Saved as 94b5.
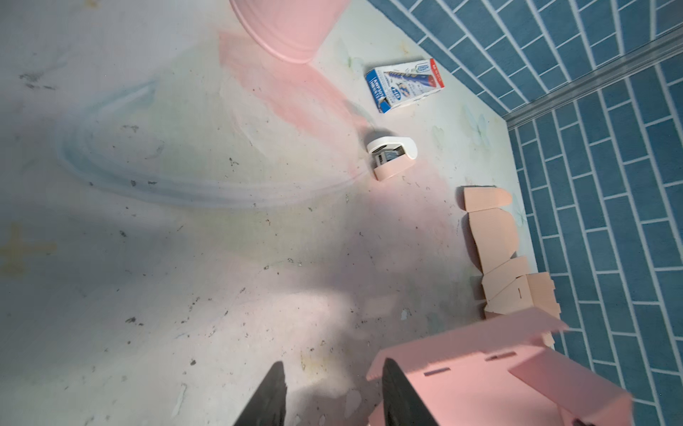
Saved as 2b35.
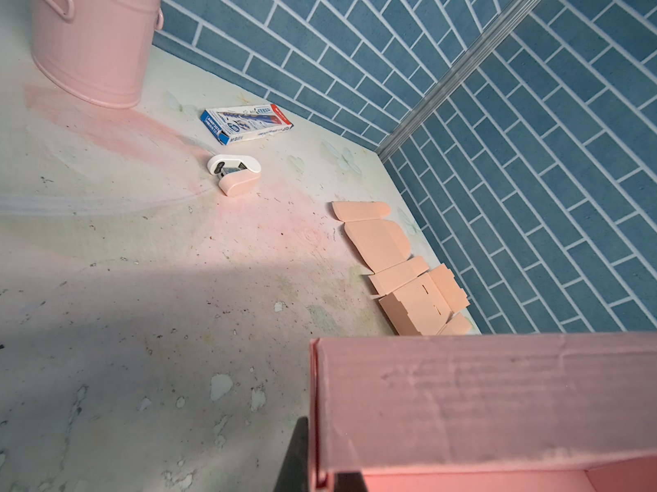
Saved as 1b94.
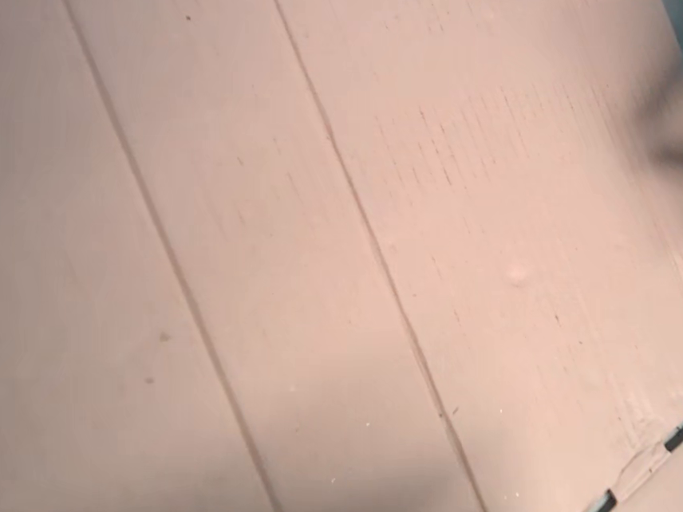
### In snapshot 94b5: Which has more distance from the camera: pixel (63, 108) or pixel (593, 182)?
Pixel (593, 182)

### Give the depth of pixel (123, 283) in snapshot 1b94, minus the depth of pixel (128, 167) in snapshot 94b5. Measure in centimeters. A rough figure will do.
-4 cm

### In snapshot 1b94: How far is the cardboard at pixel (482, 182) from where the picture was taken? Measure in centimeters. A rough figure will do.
Approximately 14 cm

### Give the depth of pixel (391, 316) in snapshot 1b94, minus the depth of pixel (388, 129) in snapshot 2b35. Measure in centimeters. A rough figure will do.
-75 cm

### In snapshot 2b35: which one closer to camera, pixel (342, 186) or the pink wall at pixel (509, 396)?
The pink wall at pixel (509, 396)

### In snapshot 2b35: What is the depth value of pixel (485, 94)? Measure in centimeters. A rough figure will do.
Approximately 75 cm

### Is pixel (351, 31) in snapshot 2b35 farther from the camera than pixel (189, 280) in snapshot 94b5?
Yes

